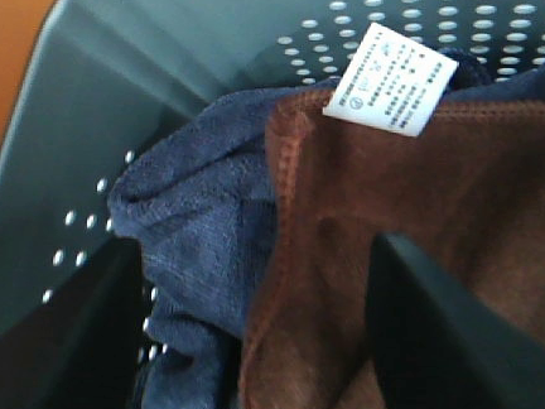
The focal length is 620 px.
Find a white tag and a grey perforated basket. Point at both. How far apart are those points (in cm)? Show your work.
White tag: at (387, 80), depth ≈ 17.9 cm
Grey perforated basket: at (167, 5), depth ≈ 16.7 cm
Difference across the image ≈ 6.5 cm
Depth difference = 17.9 − 16.7 = 1.2 cm
Distance = √(difference across the image² + depth difference²) = √(6.5² + 1.2²) = 6.6 cm
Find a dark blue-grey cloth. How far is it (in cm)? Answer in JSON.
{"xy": [193, 221], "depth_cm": 18.9}
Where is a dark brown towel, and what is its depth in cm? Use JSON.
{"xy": [481, 207], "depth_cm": 17.8}
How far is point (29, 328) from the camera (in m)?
0.084
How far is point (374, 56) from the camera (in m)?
0.179
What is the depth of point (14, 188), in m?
0.143
